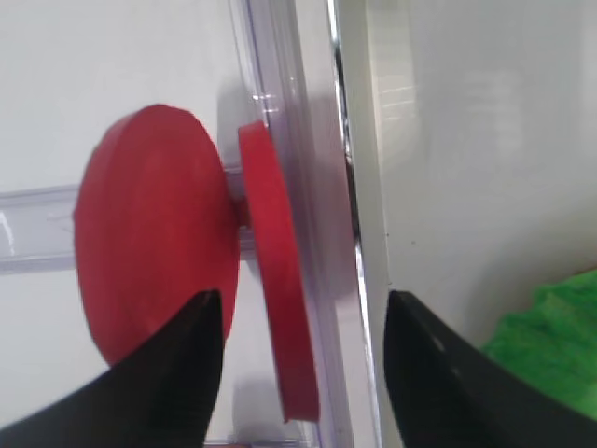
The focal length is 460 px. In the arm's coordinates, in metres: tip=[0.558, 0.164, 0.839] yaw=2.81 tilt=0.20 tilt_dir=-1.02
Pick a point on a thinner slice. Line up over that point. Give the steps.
Thinner slice: pixel (275, 280)
Going straight down, the gripper lands at: (303, 309)
Error right in the image ~ -0.003 m
Error up in the image ~ 0.018 m
Image right, in the arm's axes = (cos(yaw), sin(yaw)) = (cos(2.81), sin(2.81)) = (-0.946, 0.326)
Image up, in the arm's axes = (-sin(yaw), cos(yaw)) = (-0.326, -0.946)
Move = error right * image right + error up * image up = -0.003 * (-0.946, 0.326) + 0.018 * (-0.326, -0.946) = (-0.003, -0.018) m
New position = tip + move = (0.558, 0.164) + (-0.003, -0.018) = (0.555, 0.146) m
Distance to move = sqrt((-0.003)**2 + (-0.018)**2) = 0.018 m
Already lined up (within 0.02 m)? 0.018 < 0.02, so yes
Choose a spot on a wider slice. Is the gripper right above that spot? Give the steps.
Wider slice: pixel (154, 252)
Going straight down, the gripper lands at: (303, 309)
Error right in the image ~ -0.036 m
Error up in the image ~ 0.018 m
Image right, in the arm's axes = (cos(yaw), sin(yaw)) = (cos(2.81), sin(2.81)) = (-0.946, 0.326)
Image up, in the arm's axes = (-sin(yaw), cos(yaw)) = (-0.326, -0.946)
Move = error right * image right + error up * image up = -0.036 * (-0.946, 0.326) + 0.018 * (-0.326, -0.946) = (0.028, -0.029) m
New position = tip + move = (0.558, 0.164) + (0.028, -0.029) = (0.586, 0.135) m
Distance to move = sqrt(0.028**2 + (-0.029)**2) = 0.040 m
Lined up (within 0.02 m)? 0.040 >= 0.02, so no
